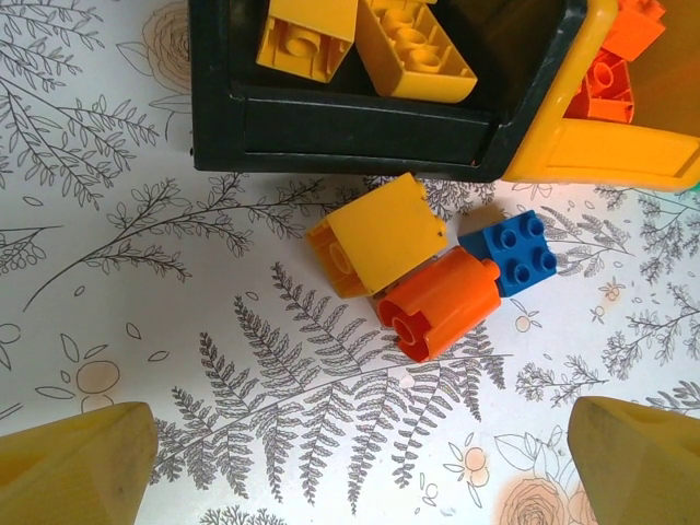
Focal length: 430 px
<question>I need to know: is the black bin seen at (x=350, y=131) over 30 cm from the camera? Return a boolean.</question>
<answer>False</answer>
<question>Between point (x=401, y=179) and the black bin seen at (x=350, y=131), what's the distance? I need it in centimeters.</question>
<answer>Roughly 2.6 cm.</answer>
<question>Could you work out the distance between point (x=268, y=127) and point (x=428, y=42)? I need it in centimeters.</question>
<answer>Roughly 9.1 cm.</answer>
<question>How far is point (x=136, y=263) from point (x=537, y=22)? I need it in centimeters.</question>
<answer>Roughly 16.3 cm.</answer>
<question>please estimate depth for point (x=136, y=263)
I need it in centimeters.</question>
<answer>Roughly 15.2 cm.</answer>
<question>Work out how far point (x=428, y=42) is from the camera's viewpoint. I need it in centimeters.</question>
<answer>Roughly 18.1 cm.</answer>
